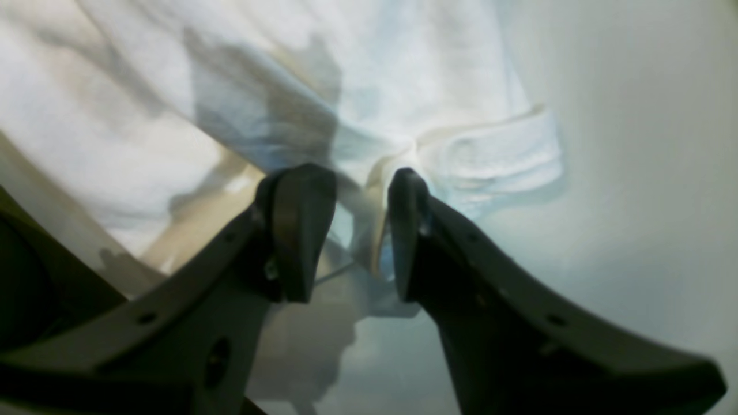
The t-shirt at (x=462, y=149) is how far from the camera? The camera is 10.9 cm from the t-shirt at (x=462, y=149).
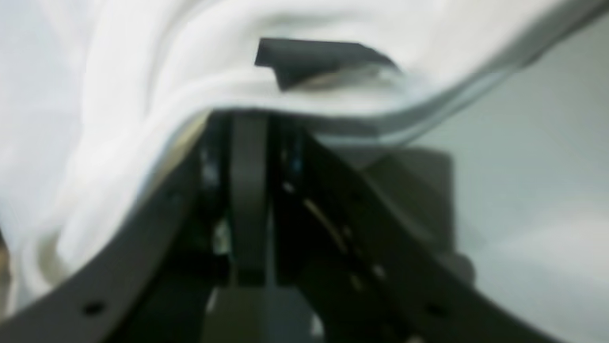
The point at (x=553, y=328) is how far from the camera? The camera is 11.4 cm from the point at (x=553, y=328).
